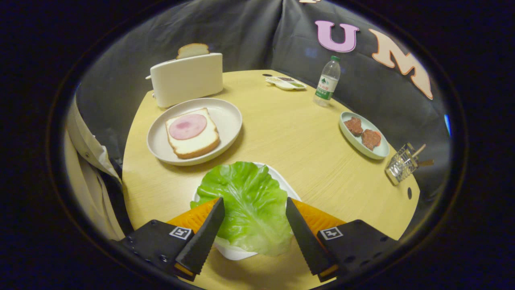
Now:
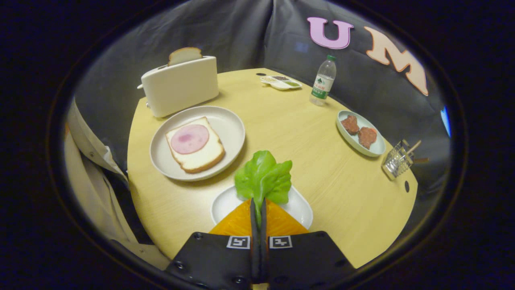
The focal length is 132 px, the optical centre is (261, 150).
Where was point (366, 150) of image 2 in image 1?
[369, 151]
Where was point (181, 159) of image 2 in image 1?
[175, 144]
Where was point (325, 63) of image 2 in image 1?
[329, 63]
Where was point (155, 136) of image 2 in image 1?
[155, 123]
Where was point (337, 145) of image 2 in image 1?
[338, 144]
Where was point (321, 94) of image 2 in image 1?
[325, 95]
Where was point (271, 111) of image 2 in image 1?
[273, 108]
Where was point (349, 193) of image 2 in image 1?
[349, 194]
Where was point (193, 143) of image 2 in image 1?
[190, 130]
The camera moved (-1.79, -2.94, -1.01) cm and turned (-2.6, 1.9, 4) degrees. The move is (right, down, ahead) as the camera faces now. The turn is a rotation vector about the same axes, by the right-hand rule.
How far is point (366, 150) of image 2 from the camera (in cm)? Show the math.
In image 1: (369, 151)
Lens distortion: too large to triangulate
Depth by eye ≈ 27.0 cm
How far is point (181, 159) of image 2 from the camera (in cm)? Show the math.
In image 1: (175, 144)
Lens distortion: too large to triangulate
Depth by eye ≈ 21.2 cm
